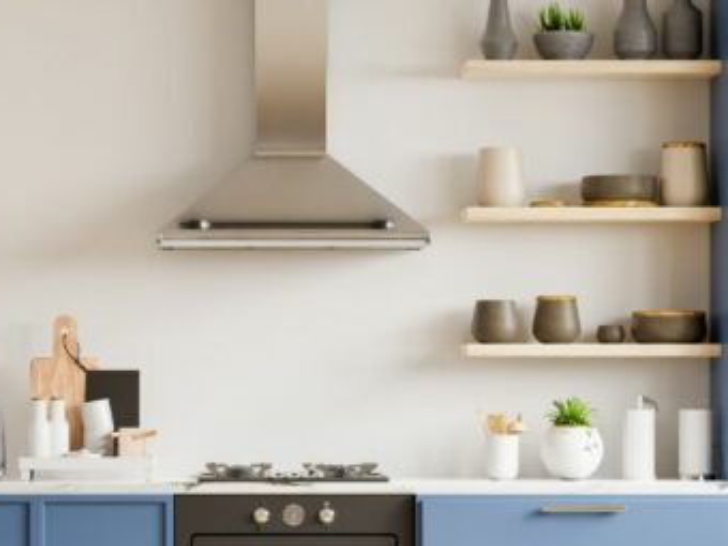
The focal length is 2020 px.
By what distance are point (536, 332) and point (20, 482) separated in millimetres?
1783

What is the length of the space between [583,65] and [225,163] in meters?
1.24

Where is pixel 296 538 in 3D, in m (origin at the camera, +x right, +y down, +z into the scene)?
(-0.21, 0.84, 6.38)

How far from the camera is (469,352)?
6.70 meters

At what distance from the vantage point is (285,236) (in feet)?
21.7

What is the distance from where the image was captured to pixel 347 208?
6677mm

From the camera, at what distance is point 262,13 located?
680cm

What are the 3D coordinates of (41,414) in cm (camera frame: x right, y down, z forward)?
(-106, 46, 659)

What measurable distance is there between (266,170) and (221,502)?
44.7 inches

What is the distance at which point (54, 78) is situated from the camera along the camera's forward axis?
6879mm

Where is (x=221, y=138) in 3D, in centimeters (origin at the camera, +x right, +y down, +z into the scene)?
(-49, -46, 692)

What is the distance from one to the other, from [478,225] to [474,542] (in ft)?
3.85

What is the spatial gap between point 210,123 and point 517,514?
1.70m

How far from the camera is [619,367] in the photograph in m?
6.99

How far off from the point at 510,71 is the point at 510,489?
1394mm

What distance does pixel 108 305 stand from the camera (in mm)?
6871

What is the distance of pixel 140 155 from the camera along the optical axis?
6.89 meters

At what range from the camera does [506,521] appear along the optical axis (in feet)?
21.0
